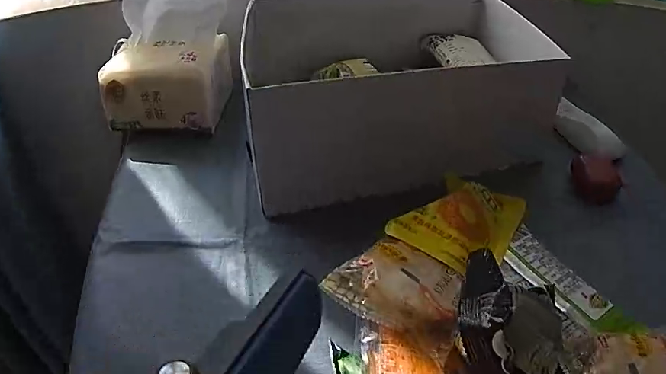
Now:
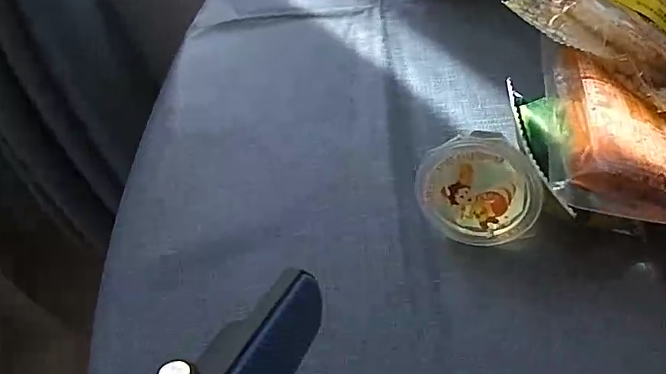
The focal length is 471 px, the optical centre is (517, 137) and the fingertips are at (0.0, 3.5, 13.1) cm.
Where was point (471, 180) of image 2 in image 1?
out of view
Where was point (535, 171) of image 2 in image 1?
out of view
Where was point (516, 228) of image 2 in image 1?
out of view
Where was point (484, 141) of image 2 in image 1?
out of view
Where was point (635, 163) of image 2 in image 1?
out of view
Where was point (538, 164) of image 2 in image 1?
out of view
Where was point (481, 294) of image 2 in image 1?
out of view
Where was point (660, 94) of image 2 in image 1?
[438, 351]
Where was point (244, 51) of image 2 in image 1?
[138, 280]
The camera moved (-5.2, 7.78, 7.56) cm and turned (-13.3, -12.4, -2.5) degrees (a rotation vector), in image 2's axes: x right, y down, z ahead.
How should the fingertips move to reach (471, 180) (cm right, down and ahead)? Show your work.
In image 1: out of view, so can't triangulate
Depth by eye ~ 17.2 cm
Right of the camera = (x - centre x) * depth / focal length = (471 - 517) * 17.2 / 471 = -1.7 cm
Down from the camera = (y - centre y) * depth / focal length = (180 - 137) * 17.2 / 471 = 1.6 cm
From the fingertips = (right, down, depth) - fingertips = (-1.7, 1.6, 17.2) - (0.0, 3.5, 13.1) = (-1.7, -1.9, 4.1) cm
Is that point where the fingertips would close? no
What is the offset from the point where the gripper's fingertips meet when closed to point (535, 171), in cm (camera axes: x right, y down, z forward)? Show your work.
In image 1: out of view, so can't triangulate
Depth by eye ~ 17.4 cm
Right of the camera = (x - centre x) * depth / focal length = (535 - 517) * 17.4 / 471 = 0.7 cm
Down from the camera = (y - centre y) * depth / focal length = (171 - 137) * 17.4 / 471 = 1.3 cm
From the fingertips = (right, down, depth) - fingertips = (0.7, 1.3, 17.4) - (0.0, 3.5, 13.1) = (0.7, -2.2, 4.3) cm
Is that point where the fingertips would close? no
